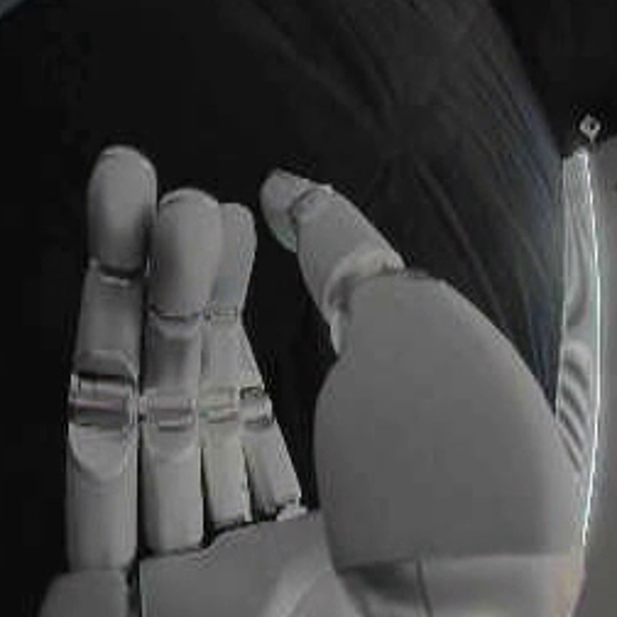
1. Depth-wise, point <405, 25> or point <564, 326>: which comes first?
point <405, 25>
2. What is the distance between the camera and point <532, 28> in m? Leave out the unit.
1.88
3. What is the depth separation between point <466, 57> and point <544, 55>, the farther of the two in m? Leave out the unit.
0.52
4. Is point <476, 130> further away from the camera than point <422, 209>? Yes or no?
yes
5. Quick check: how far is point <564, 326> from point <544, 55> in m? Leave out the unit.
1.72
